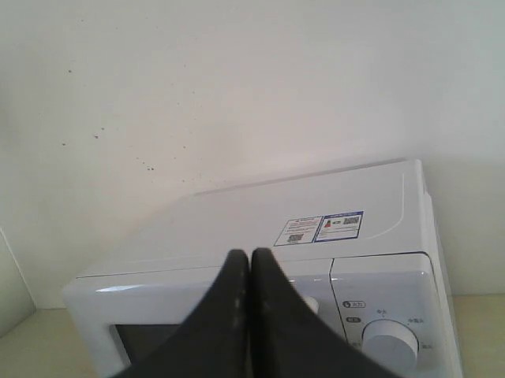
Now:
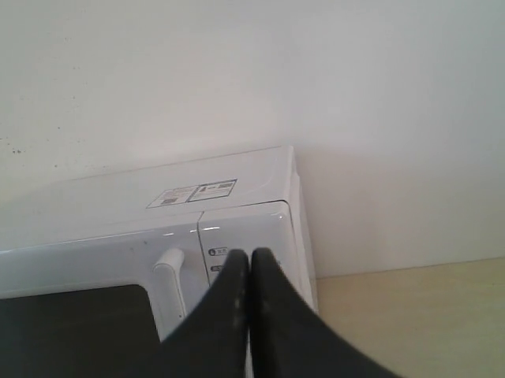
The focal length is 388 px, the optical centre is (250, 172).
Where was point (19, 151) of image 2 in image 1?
[152, 169]
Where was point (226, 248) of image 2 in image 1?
[362, 302]
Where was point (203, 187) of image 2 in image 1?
[327, 220]
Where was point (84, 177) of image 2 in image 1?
[207, 191]
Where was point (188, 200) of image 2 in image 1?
[314, 239]
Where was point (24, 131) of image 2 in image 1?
[155, 152]
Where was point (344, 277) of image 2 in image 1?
[483, 297]
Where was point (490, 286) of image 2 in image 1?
out of view
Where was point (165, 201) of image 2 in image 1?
[291, 237]
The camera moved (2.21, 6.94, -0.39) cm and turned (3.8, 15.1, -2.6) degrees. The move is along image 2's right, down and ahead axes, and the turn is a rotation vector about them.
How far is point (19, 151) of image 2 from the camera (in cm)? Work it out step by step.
Match in image 1: (152, 169)
Lens distortion: small
Without the rotation = (152, 169) rotated by (-3.8, -15.1, 2.6) degrees = (32, 189)
Shift in y = 189 − 151 = 38 px
Pixels from centre = 189 − 172 = 17 px
Depth = (focal length × move down − pixels from centre × move ahead) / shift = (388 × 6.94 − 17 × (-0.39)) / 38 = (2692.72 − (-6.63)) / 38 = 2699.35 / 38 = 71.0 cm
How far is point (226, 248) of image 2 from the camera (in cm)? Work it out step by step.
Match in image 1: (362, 302)
Lens distortion: small
Without the rotation = (362, 302) rotated by (-3.8, -15.1, 2.6) degrees = (252, 328)
Shift in y = 328 − 248 = 80 px
Pixels from centre = 328 − 172 = 156 px
Depth = (focal length × move down − pixels from centre × move ahead) / shift = (388 × 6.94 − 156 × (-0.39)) / 80 = (2692.72 − (-60.84)) / 80 = 2753.56 / 80 = 34.4 cm
